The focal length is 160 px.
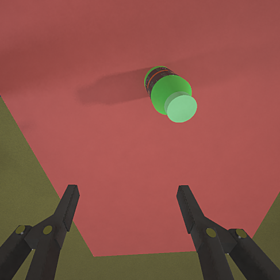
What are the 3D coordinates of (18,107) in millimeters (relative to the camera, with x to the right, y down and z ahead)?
(-232, -61, 268)

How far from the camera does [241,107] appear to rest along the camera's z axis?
31.7 cm

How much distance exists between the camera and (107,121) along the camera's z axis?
0.994 ft

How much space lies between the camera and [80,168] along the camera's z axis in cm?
36.4

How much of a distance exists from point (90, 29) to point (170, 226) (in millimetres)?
576

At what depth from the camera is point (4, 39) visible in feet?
0.687

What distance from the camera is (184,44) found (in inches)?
9.69

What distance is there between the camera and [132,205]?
1.512 ft

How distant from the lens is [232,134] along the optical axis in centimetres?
35.0

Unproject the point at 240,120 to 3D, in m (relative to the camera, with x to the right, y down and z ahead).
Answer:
(0.194, -0.038, 0.333)

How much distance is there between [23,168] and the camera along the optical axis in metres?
1.297

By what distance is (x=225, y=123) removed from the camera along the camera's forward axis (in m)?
0.334

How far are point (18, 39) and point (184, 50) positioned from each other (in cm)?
25.5

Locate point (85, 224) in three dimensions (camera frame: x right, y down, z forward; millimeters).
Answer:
(-185, 280, 500)

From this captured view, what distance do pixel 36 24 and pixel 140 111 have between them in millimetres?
211
